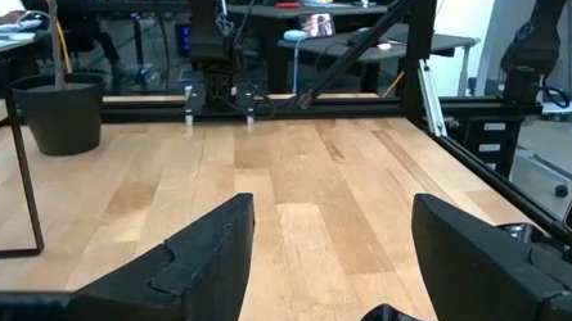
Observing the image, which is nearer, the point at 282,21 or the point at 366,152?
the point at 366,152

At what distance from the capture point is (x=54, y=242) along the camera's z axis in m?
0.41

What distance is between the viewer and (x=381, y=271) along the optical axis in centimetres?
37.9

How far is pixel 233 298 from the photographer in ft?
0.28

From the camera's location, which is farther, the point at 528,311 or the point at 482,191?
the point at 482,191

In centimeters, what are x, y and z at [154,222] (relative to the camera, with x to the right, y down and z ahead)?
(-13.8, 6.5, 44.7)

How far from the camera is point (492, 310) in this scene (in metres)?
0.07

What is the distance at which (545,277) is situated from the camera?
6.3cm

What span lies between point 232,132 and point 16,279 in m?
0.40

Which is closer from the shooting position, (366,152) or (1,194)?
(1,194)

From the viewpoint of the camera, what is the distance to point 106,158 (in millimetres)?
598

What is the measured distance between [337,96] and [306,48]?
0.43 metres

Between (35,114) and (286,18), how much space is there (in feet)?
2.99

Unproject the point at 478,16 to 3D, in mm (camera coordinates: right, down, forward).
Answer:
(1259, -944, 2623)

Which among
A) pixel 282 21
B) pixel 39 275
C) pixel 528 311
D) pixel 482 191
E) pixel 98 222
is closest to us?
pixel 528 311

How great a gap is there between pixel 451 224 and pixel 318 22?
4.415 feet

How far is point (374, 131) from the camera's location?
73.1cm

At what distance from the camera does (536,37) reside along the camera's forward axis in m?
0.69

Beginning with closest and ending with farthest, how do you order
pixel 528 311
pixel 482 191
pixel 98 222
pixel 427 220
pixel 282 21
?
pixel 528 311 → pixel 427 220 → pixel 98 222 → pixel 482 191 → pixel 282 21

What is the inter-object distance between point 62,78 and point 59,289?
0.37 metres

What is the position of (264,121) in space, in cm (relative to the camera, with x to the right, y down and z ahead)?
(-4.0, -7.3, 77.1)

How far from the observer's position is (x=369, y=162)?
609 millimetres

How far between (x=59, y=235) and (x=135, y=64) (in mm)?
3035
